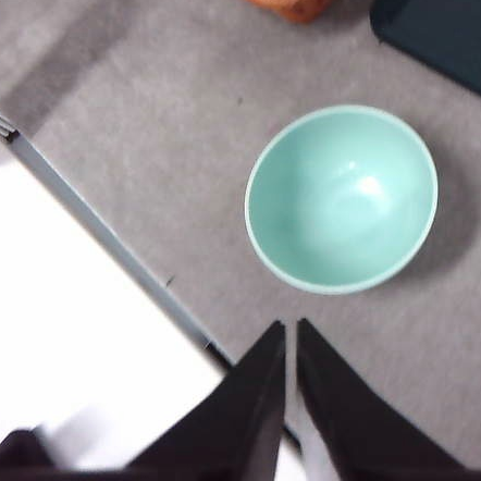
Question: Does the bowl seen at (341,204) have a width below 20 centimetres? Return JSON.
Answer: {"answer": true}

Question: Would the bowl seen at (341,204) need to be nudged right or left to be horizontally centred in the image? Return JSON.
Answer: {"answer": "left"}

